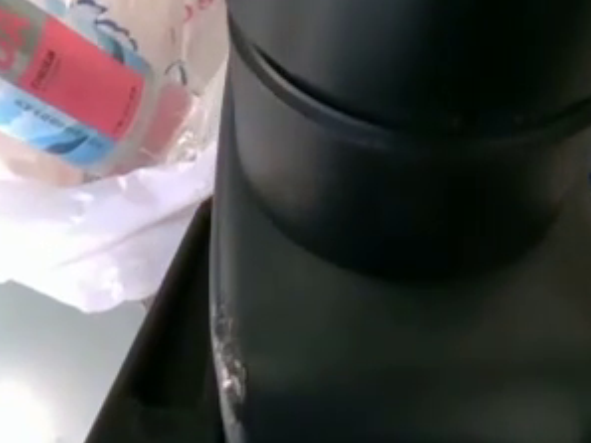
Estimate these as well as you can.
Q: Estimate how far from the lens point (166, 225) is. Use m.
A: 0.272 m
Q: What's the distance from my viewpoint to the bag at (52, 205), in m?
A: 0.263 m
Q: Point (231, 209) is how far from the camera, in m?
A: 0.073 m
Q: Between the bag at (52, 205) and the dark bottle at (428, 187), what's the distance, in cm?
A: 23.3 cm
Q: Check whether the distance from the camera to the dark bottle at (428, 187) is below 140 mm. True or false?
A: True
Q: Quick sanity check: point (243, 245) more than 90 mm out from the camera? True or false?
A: False
